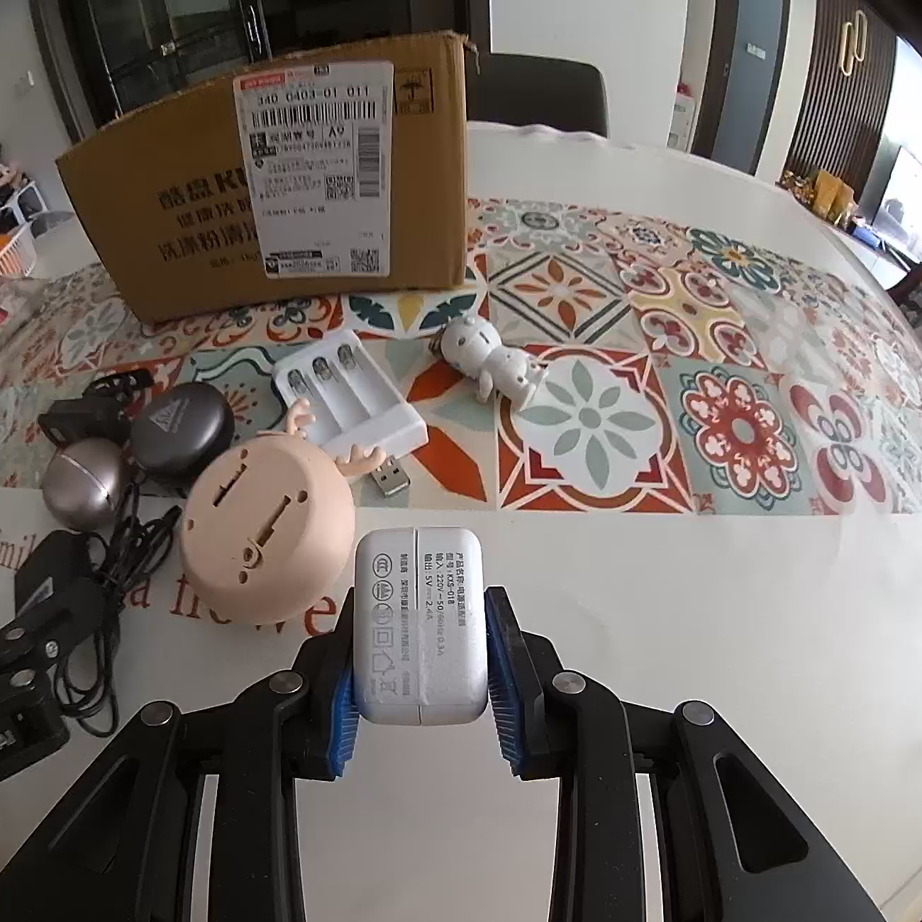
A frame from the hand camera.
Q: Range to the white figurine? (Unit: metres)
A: 0.190
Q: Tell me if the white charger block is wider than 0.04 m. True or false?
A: false
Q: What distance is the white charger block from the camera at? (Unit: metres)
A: 0.087
